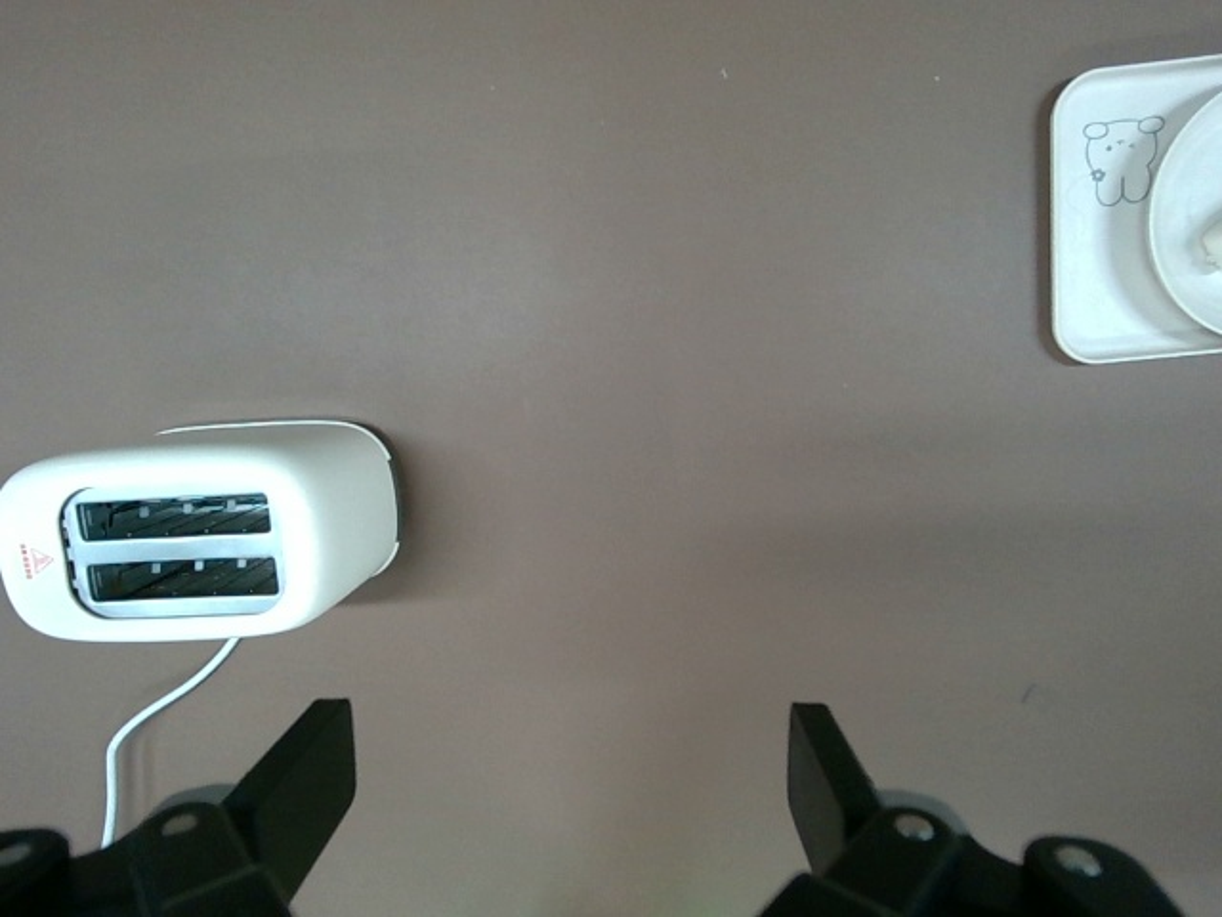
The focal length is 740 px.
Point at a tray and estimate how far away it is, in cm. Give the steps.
Pixel: (1093, 268)
Edges: (1136, 65), (1136, 360)
Span in pixels = 360 - 65 = 295 px
Physical span ≈ 22.1 cm
Depth = focal length * physical span / span in pixels = 740 * 22.1 / 295 = 55.4 cm
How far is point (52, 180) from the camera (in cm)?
60.1
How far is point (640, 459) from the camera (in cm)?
62.0
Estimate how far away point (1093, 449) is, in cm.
60.6
